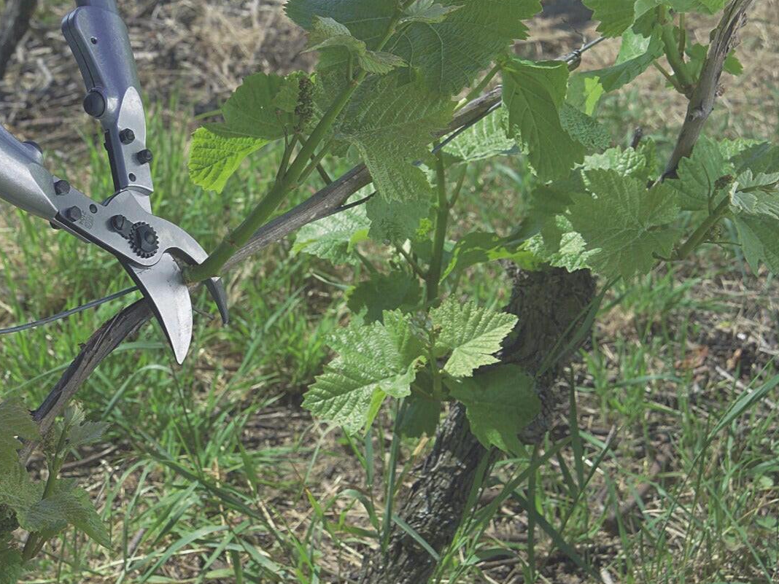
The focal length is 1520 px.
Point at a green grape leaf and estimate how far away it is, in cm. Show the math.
Position in the image: (431, 42)
Edge pixels: (287, 3), (537, 12)
Size in the image = √((537 - 287)² + (12 - 3)²) = 250 px
Physical size ≈ 16.3 cm
Distance = focal length × physical size / size in the image = 1520 × 16.3 / 250 = 99.1 cm
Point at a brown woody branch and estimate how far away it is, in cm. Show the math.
Position in the image: (258, 243)
Edge pixels: (29, 448), (599, 38)
Size in the image = √((599 - 29)² + (448 - 38)²) = 702 px
Physical size ≈ 46.7 cm
Distance = focal length × physical size / size in the image = 1520 × 46.7 / 702 = 101.1 cm
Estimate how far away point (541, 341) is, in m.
1.21
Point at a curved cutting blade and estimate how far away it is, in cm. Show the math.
Position in the image: (167, 302)
Edge pixels: (152, 267), (189, 350)
Size in the image = √((189 - 152)² + (350 - 267)²) = 91 px
Physical size ≈ 6.4 cm
Distance = focal length × physical size / size in the image = 1520 × 6.4 / 91 = 106.9 cm
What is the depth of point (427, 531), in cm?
121.7
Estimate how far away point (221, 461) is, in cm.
148.3
